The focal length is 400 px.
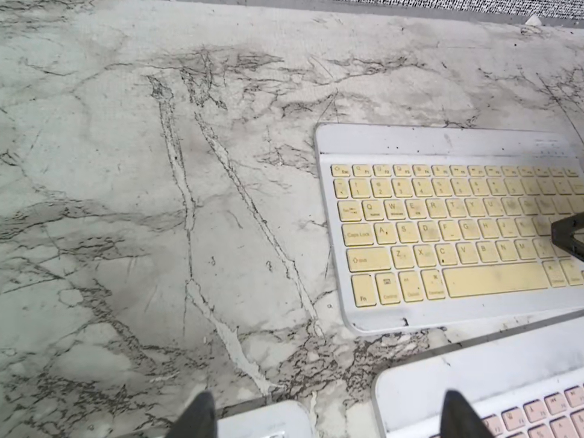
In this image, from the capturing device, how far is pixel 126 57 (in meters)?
0.297

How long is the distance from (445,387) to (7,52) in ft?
1.128

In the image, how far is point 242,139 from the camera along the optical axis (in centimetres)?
28.6

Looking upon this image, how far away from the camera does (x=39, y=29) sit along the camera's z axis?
0.292 metres

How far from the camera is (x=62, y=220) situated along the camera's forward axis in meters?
0.238

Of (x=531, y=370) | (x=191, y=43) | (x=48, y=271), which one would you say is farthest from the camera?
(x=191, y=43)

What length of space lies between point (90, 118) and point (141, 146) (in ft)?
0.125

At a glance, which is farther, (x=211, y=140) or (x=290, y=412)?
(x=211, y=140)

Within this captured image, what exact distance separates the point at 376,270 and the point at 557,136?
23.6 centimetres

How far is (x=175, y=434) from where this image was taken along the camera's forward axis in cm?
8.3

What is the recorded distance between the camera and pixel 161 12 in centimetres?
32.2

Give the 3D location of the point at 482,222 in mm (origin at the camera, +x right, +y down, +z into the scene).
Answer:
(142, 1, 293)

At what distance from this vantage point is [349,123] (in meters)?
0.312

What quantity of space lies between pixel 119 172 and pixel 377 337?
18.3 cm

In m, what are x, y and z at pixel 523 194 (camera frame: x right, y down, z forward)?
(0.188, -0.019, 0.314)

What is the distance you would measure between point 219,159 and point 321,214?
0.077 m

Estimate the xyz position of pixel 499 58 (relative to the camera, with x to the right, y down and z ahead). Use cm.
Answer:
(21.3, -15.4, 38.9)

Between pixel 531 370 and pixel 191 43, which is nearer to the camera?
pixel 531 370

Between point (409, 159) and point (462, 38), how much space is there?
0.177 meters

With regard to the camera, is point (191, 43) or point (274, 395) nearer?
point (274, 395)

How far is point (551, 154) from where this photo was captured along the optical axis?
341 mm

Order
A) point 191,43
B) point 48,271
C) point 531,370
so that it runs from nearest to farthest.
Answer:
1. point 48,271
2. point 531,370
3. point 191,43

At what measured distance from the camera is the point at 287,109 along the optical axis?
1.002 ft
